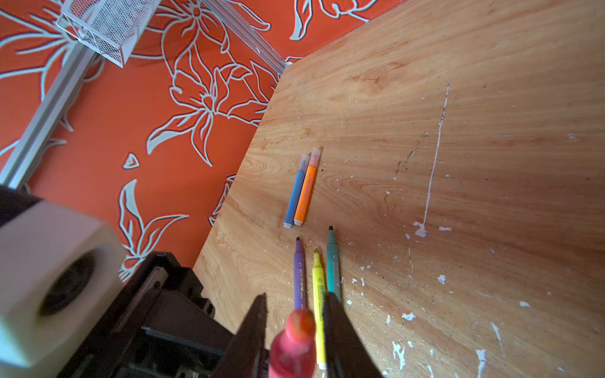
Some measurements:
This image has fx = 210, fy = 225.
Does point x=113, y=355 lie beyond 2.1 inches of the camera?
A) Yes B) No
A) Yes

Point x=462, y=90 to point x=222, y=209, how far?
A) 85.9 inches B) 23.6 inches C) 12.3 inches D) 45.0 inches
B) 23.6 inches

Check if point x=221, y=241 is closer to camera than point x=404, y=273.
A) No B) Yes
A) No

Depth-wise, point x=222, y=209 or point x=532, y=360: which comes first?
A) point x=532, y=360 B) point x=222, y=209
A) point x=532, y=360

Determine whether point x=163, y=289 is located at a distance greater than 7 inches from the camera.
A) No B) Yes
A) No

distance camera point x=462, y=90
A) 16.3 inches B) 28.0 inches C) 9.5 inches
C) 9.5 inches

